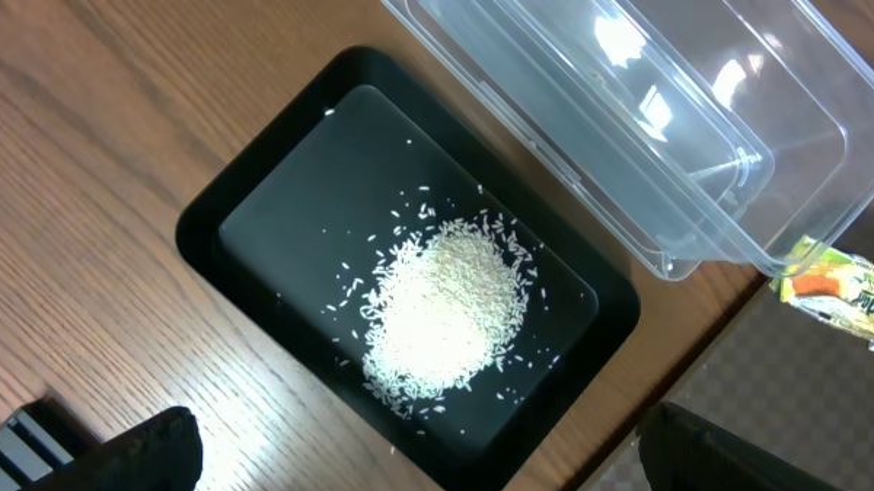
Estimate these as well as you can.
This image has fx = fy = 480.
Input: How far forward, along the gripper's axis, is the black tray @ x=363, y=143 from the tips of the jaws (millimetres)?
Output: 281
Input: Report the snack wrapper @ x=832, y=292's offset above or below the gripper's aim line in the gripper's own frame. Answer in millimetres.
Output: down by 106
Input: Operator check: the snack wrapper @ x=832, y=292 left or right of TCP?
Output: right
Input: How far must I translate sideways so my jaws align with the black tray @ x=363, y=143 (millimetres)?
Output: left by 39
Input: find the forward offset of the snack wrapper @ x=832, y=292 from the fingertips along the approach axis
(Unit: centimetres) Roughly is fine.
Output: 24
